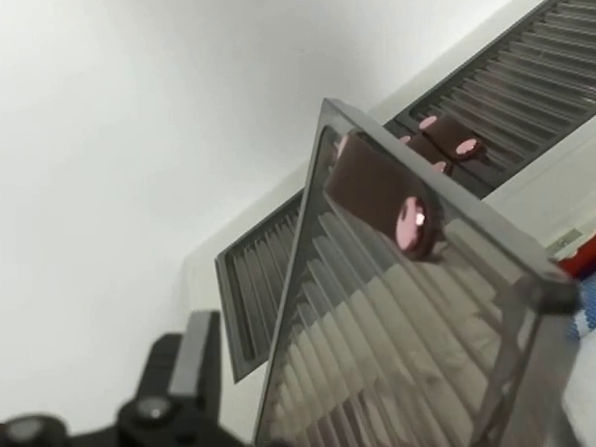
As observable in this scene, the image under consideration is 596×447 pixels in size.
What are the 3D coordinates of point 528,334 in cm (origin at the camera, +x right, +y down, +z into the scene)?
(4.7, 2.3, 14.5)

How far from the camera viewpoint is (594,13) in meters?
0.508

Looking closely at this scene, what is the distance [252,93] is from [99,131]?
0.137 m

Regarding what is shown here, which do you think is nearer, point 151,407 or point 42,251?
point 151,407

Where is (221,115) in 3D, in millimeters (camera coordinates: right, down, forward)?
(-67, -95, 625)

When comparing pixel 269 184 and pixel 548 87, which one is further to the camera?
pixel 269 184

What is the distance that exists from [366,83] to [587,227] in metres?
0.313

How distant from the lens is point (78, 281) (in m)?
0.661

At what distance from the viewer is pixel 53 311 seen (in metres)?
0.668

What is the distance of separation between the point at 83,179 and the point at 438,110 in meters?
0.311

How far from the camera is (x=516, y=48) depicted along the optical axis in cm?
54.5

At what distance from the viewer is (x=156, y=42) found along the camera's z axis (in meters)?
0.597

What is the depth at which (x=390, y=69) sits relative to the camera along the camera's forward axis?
0.634m

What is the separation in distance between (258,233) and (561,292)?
0.467 metres

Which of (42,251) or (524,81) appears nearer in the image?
(524,81)

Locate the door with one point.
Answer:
(405,334)

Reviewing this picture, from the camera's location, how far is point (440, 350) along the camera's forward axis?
18.4 cm

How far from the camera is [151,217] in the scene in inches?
25.51
